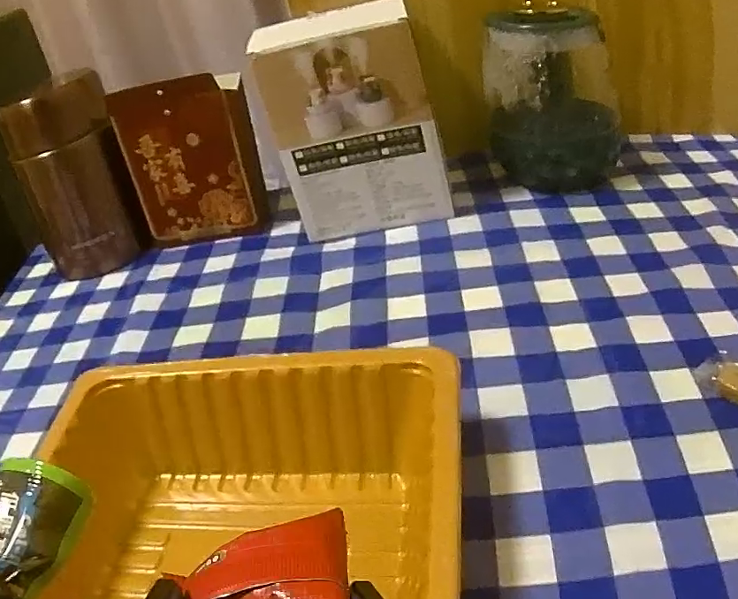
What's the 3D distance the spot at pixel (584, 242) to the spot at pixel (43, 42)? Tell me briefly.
Looks like 1.396 metres.
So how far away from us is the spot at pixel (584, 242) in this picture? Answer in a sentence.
It's 0.511 metres away.
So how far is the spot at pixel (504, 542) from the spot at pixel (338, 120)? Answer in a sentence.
It comes to 0.358 metres.
